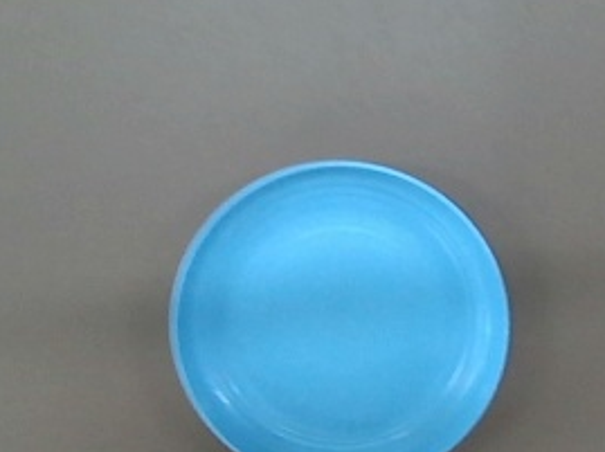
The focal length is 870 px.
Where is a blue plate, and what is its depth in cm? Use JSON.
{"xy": [340, 295], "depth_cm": 52.0}
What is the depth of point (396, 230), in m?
0.51
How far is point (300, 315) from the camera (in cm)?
52.2
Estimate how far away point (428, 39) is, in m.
0.49
